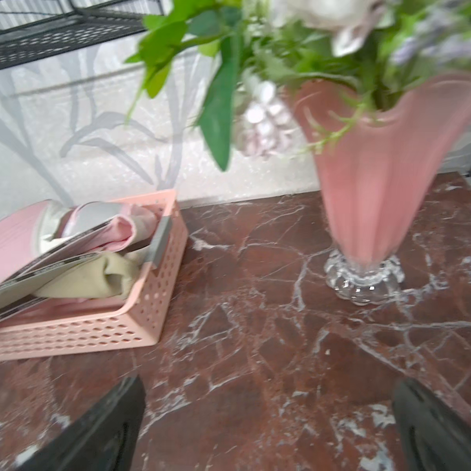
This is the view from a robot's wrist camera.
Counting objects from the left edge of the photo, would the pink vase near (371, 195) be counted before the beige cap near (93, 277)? no
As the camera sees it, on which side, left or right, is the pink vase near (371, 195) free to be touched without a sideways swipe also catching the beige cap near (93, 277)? right
